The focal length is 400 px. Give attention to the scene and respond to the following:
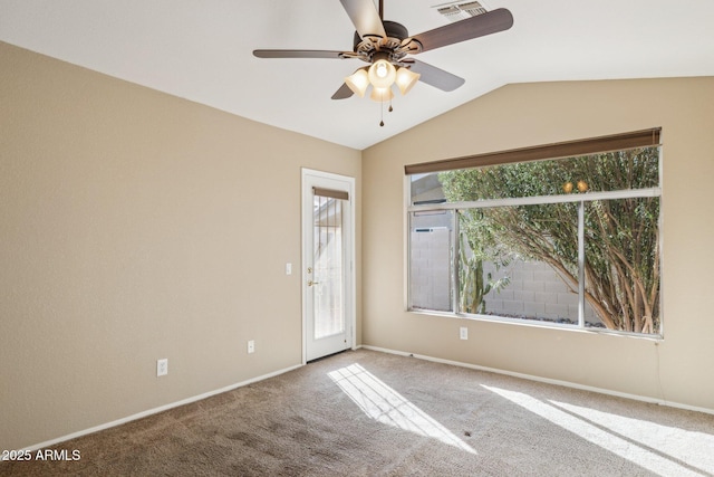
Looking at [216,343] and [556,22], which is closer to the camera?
[556,22]

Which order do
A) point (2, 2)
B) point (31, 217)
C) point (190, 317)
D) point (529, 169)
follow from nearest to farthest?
point (2, 2) < point (31, 217) < point (190, 317) < point (529, 169)

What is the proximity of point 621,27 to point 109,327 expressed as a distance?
3.99 m

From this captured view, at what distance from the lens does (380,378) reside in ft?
12.9

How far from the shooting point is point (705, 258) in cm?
314

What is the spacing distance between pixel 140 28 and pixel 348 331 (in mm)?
3679

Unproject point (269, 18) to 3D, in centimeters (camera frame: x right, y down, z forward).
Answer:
(-55, -137, 252)

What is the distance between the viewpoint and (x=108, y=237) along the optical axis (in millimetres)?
2893

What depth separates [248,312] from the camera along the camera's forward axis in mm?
3824

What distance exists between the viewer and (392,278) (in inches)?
193

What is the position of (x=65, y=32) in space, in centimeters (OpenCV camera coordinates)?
(-176, -124, 243)

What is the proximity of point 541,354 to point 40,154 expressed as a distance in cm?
431

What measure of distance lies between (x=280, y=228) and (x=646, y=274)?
133 inches

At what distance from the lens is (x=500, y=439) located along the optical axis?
2.71 m

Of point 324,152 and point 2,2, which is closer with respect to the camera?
point 2,2

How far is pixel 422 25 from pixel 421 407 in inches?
112

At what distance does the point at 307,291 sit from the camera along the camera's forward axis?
14.5ft

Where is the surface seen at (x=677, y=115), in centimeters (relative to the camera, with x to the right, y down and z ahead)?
(258, -99, 325)

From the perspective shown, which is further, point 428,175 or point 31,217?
point 428,175

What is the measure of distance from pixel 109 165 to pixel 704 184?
4506mm

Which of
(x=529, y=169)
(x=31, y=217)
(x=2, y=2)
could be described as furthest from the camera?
(x=529, y=169)

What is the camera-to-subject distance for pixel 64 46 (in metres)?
2.55

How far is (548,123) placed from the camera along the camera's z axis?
12.4 ft
